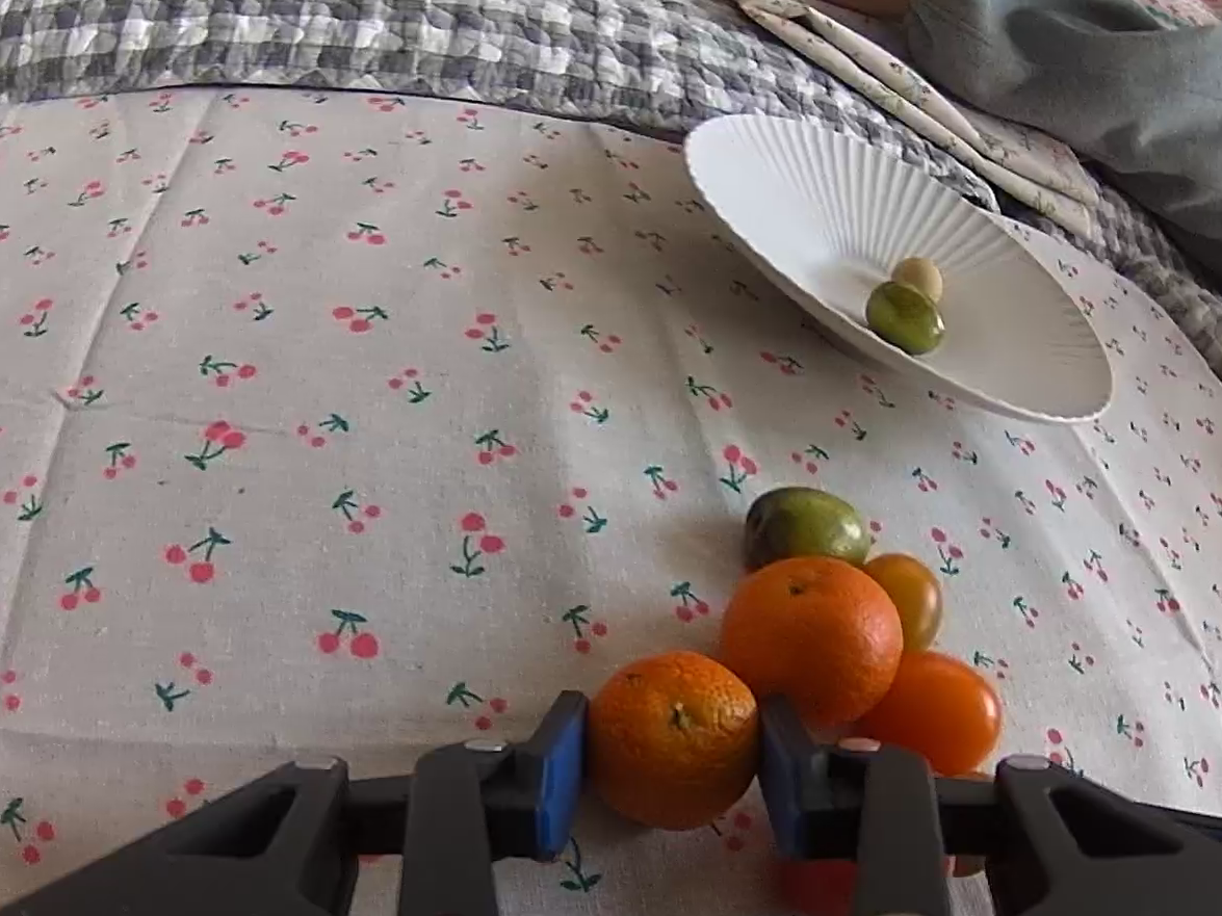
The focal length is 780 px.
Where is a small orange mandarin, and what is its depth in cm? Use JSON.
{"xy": [673, 737], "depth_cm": 13.4}
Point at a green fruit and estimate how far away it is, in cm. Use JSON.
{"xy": [806, 529], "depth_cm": 20.9}
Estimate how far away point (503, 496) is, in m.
0.21
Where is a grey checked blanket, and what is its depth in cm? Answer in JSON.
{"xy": [267, 7], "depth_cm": 27.8}
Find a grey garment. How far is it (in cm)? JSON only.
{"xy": [1204, 101], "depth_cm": 46.2}
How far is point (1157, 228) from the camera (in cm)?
57.8
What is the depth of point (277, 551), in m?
0.17
